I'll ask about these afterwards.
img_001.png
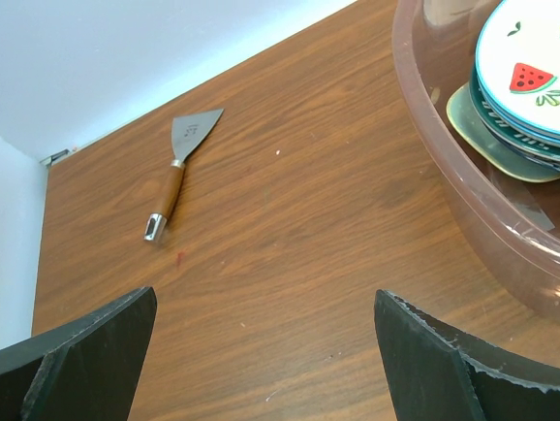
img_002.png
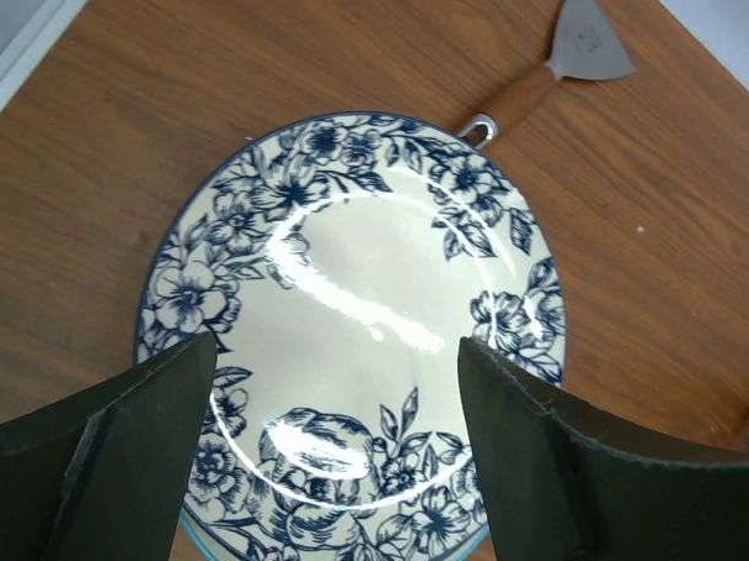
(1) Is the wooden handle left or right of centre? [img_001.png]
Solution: left
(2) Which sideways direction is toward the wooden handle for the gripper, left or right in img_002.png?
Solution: right
